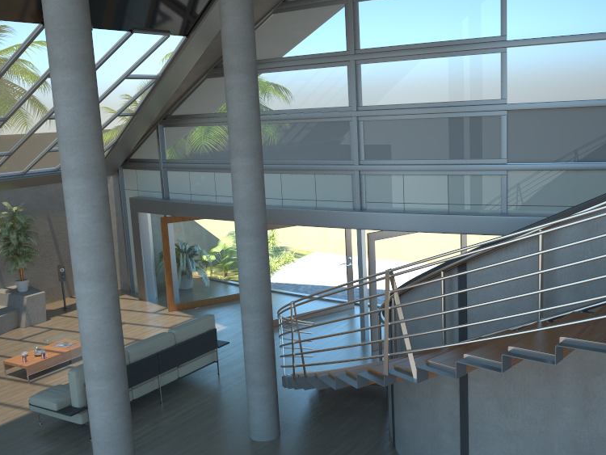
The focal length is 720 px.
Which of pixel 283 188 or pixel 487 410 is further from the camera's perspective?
pixel 283 188

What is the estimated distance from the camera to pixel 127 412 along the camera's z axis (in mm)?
6747

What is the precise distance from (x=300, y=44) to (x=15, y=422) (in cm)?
732

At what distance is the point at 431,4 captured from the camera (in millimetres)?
10809

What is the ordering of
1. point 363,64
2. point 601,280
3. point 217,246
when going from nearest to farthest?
point 601,280, point 363,64, point 217,246

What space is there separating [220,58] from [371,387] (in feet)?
21.9

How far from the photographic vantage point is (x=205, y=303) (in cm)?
1517

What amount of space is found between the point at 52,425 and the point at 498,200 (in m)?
7.08

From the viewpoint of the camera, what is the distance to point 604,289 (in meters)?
5.26

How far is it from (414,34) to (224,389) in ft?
20.0

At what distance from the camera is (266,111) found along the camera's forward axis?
12867 mm

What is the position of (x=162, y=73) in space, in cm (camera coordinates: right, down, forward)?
(-244, -267, 1262)

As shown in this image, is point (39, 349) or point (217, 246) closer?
point (39, 349)

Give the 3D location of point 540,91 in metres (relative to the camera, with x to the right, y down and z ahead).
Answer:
(3.41, -1.95, 10.24)

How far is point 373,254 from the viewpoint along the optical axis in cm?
1151

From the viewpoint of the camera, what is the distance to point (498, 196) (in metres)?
10.8

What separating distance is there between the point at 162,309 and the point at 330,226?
4.80 meters

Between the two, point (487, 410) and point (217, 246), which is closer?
point (487, 410)

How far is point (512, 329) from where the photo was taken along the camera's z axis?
5774mm

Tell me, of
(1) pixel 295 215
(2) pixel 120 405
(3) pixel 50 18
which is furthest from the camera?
(1) pixel 295 215

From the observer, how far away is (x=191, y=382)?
35.5ft

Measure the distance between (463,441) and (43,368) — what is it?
24.4 ft

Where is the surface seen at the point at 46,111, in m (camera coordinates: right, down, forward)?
(-4.22, -1.91, 11.98)
